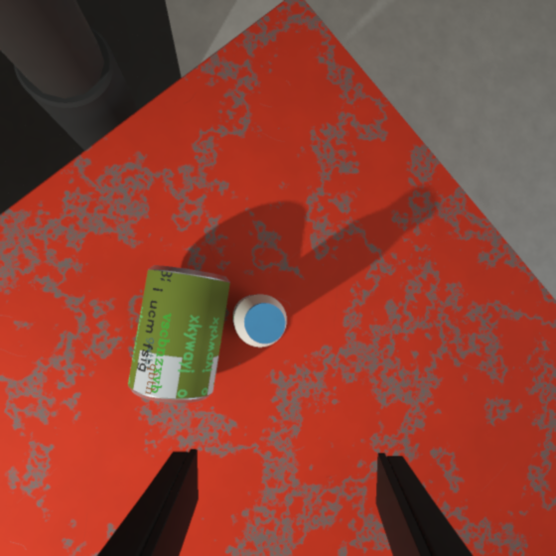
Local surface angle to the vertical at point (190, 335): 72°
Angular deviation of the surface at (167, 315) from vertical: 76°
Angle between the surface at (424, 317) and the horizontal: 0°
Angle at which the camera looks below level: 81°
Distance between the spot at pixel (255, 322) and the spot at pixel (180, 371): 0.08 metres
